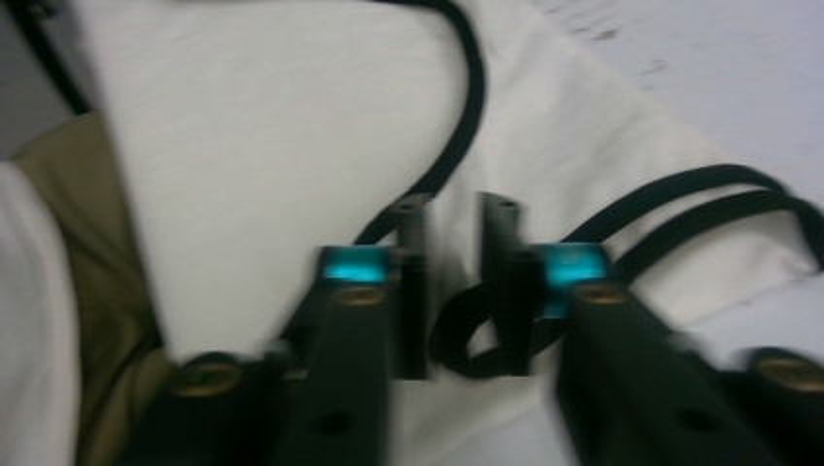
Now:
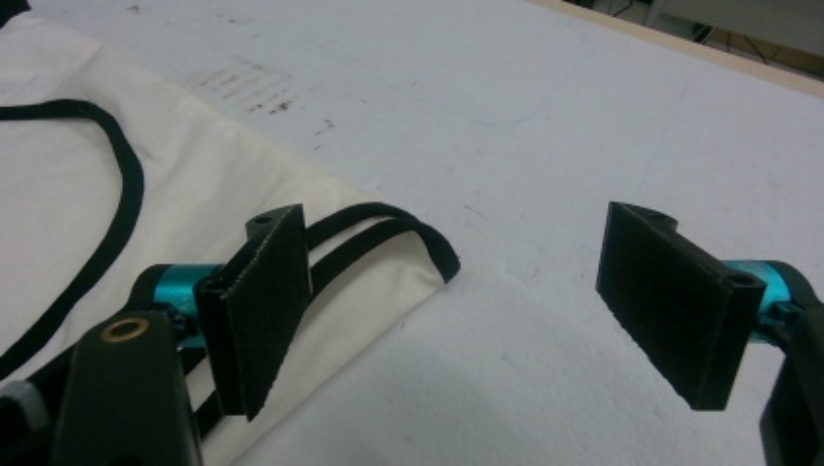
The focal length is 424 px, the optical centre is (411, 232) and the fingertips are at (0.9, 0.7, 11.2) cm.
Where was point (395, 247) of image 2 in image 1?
[764, 222]
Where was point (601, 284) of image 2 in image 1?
out of view
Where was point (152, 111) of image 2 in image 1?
[501, 9]
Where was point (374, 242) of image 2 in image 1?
[745, 211]
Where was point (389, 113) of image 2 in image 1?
[730, 66]
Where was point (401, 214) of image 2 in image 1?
[783, 189]
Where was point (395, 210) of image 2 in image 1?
[775, 183]
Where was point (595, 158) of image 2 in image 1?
out of view
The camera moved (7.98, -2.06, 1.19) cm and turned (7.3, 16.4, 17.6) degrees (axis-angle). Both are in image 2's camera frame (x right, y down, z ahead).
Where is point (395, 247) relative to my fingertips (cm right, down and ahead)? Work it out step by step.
Match in image 1: (764, 222)
Lens distortion: small
Without the rotation = (764, 222) rotated by (-7.3, -16.4, -17.6) degrees = (586, 201)
Disparity in x = 586 − 395 = 191 px
Pixels from centre = 586 − 411 = 175 px
Depth = (focal length × move right − pixels from centre × move ahead) ÷ disparity = (424 × 7.98 − 175 × 1.19) ÷ 191 = (3383.52 − 208.25) ÷ 191 = 3175.27 ÷ 191 = 16.6 cm
Right of the camera = (x − centre x) × depth ÷ focal length = (395 − 411) × 16.6 ÷ 424 = -0.6 cm
Down from the camera = (y − centre y) × depth ÷ focal length = (247 − 232) × 16.6 ÷ 424 = 0.6 cm
Offset = (right, down, depth) − fingertips = (-0.6, 0.6, 16.6) − (0.9, 0.7, 11.2) = (-1.5, -0.1, 5.4) cm
Between the fingers? no
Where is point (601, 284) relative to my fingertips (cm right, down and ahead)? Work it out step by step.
Match in image 1: out of view, so can't triangulate
Estimated depth ≈ 10.8 cm
Right of the camera = (x − centre x) × depth ÷ focal length = (601 − 411) × 10.8 ÷ 424 = 4.8 cm
Down from the camera = (y − centre y) × depth ÷ focal length = (284 − 232) × 10.8 ÷ 424 = 1.3 cm
Offset = (right, down, depth) − fingertips = (4.8, 1.3, 10.8) − (0.9, 0.7, 11.2) = (3.9, 0.6, -0.4) cm
Between the fingers? maybe
